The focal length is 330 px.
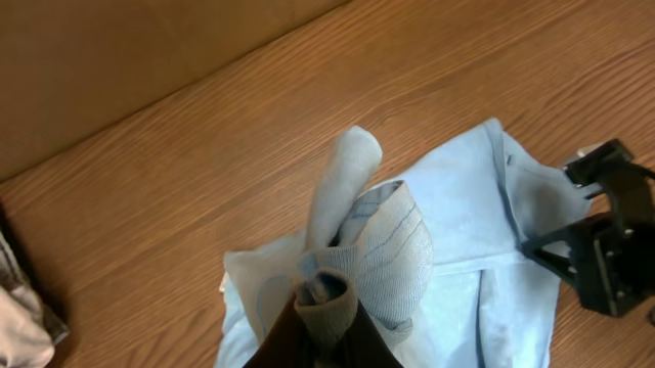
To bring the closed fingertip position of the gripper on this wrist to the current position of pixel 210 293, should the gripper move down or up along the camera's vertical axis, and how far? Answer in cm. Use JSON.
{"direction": "down", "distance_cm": 8.8}

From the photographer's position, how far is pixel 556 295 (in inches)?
14.34

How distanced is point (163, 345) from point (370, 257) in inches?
13.36

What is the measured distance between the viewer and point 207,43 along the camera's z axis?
0.377m

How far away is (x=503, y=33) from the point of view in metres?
0.446

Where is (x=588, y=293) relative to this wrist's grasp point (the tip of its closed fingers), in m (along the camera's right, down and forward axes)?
(0.215, 0.056, 0.175)

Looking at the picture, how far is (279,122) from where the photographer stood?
41.7 cm

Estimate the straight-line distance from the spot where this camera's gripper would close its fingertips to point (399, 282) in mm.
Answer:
41

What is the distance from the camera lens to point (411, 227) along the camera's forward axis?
0.419ft

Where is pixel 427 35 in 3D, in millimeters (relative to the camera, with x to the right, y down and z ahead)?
(133, -202, 446)

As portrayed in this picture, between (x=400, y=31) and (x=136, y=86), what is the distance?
1.108ft

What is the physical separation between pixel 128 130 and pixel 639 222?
531mm

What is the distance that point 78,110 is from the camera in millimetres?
360

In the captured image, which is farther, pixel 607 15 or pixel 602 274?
pixel 607 15

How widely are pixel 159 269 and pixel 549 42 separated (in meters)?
0.572

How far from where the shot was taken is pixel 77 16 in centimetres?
26.5

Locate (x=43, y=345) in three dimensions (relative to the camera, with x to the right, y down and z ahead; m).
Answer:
(-0.267, 0.150, 0.309)

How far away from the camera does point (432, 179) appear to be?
39.3 cm

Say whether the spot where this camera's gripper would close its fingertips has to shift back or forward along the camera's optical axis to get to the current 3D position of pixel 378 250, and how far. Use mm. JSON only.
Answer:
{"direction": "forward", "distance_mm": 29}

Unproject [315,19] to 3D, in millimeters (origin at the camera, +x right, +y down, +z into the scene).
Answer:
(-17, -225, 451)

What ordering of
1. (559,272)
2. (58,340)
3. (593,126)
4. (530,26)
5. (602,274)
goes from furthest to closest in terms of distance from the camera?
(530,26) → (593,126) → (58,340) → (559,272) → (602,274)

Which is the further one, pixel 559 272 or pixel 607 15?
pixel 607 15

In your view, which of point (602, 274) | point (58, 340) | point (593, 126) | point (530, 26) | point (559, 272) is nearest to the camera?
point (602, 274)

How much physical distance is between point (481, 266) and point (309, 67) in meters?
0.319

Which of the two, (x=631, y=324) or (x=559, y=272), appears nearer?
(x=559, y=272)

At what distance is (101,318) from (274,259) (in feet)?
0.666

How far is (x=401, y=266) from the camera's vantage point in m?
0.125
